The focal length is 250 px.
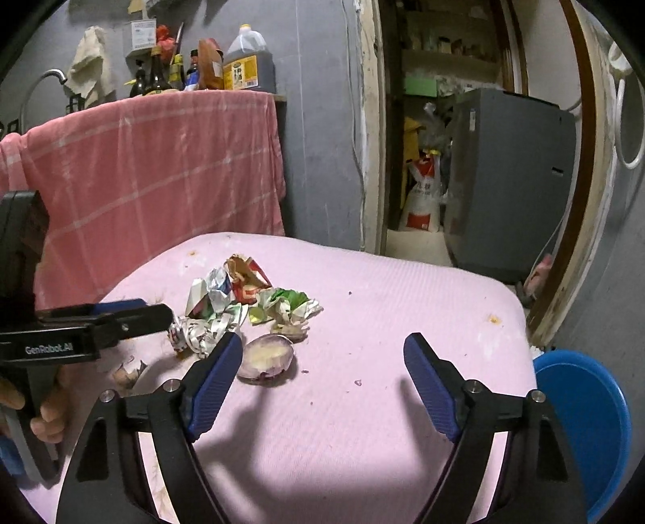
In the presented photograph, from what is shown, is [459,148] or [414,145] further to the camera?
[414,145]

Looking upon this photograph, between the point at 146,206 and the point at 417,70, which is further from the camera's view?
the point at 417,70

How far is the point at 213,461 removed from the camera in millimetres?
93

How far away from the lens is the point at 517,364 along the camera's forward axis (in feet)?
0.426

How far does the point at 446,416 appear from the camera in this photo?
0.204 feet

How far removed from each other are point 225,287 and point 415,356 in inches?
6.65

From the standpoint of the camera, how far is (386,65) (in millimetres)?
480

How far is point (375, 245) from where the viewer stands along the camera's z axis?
2.352 ft

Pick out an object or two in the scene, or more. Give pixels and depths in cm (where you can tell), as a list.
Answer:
- purple onion peel (266, 356): 14.8 cm
- red checked cloth (153, 169): 28.4 cm
- blue bin (584, 423)
- grey appliance (508, 177): 70.7 cm

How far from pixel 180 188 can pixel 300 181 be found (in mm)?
388

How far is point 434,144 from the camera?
1286mm

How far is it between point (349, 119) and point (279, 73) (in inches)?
9.55

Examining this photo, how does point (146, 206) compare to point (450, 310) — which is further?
point (146, 206)

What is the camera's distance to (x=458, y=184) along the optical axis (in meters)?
1.029

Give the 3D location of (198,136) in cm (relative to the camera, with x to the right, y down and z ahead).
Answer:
(-20.7, -22.6, 34.2)

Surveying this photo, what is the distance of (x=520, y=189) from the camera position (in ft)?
2.317

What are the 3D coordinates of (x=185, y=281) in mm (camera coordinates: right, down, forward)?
(-150, 14, 248)

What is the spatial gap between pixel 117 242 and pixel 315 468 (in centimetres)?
35.3
